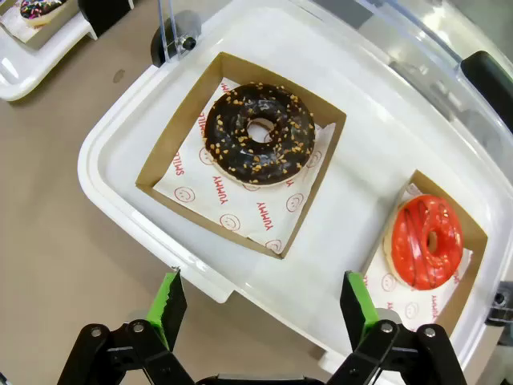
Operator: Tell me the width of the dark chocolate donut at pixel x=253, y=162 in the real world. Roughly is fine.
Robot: 9 cm
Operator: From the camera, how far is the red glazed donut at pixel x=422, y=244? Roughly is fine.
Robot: 23 cm
